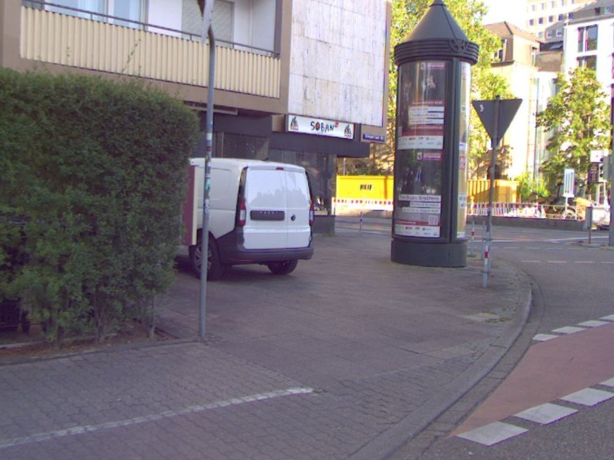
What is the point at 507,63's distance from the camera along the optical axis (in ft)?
228

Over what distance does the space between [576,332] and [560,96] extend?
176ft

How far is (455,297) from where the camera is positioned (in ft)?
33.8

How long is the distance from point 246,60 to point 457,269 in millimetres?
6401

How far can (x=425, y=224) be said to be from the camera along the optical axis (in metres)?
14.3

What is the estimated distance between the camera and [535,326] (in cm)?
880

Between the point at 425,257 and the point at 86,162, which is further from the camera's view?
the point at 425,257

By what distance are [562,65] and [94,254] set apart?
71198 millimetres

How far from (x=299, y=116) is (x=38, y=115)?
1570 cm

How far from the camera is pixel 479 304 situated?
9.97m

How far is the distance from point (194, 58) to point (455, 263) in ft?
22.2

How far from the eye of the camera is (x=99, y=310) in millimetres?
7393

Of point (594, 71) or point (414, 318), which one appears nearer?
point (414, 318)

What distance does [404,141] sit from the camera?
575 inches

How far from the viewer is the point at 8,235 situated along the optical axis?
5.89 meters

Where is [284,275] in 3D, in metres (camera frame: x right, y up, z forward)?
(-0.37, -0.69, 11.17)

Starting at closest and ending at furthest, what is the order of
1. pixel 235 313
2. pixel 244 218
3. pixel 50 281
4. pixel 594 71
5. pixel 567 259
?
pixel 50 281 < pixel 235 313 < pixel 244 218 < pixel 567 259 < pixel 594 71

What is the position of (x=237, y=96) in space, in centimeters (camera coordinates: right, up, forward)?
(-156, 288, 1548)

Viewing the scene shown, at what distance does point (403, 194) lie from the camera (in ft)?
47.9

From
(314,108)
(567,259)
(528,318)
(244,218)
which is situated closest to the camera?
(528,318)

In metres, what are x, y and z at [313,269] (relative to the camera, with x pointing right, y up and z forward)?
(0.09, -0.65, 12.15)

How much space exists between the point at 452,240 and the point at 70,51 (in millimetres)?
8169

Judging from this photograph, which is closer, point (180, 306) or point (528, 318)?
point (180, 306)
